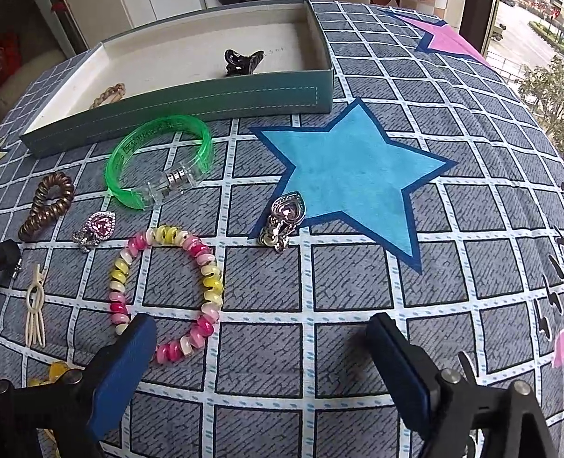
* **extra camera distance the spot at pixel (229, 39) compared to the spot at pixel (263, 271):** 5.4 inches
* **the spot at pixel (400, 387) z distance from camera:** 3.0 inches
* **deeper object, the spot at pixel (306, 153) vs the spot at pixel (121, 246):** the spot at pixel (306, 153)
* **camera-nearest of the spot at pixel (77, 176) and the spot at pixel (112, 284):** the spot at pixel (112, 284)
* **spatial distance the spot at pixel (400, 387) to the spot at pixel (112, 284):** 5.5 inches
